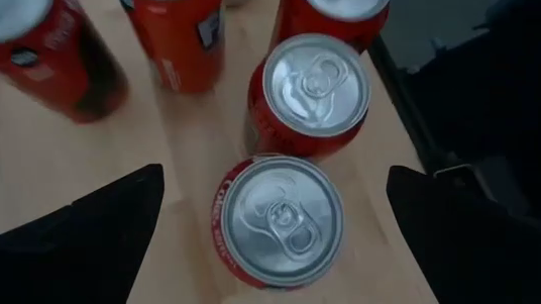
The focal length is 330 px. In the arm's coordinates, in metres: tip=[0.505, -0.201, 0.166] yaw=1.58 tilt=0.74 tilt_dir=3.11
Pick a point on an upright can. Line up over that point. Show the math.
Upright can: at (280, 220)
Going straight down, the gripper lands at: (269, 201)
Offset right in the image ≈ 0.005 m
Offset up in the image ≈ -0.008 m
Image right, in the arm's axes = (cos(yaw), sin(yaw)) = (cos(1.58), sin(1.58)) = (-0.009, 1.000)
Image up, in the arm's axes = (-sin(yaw), cos(yaw)) = (-1.000, -0.009)
Move = offset right · image right + offset up · image up = 0.005 · (-0.009, 1.000) + (-0.008) · (-1.000, -0.009) = (0.008, 0.005) m
Target = tip + move = (0.505, -0.201) + (0.008, 0.005) = (0.513, -0.196) m
Distance to move = √(0.008² + 0.005²) = 0.009 m
Lined up before moving (within 0.02 m)? 0.009 < 0.02, so yes
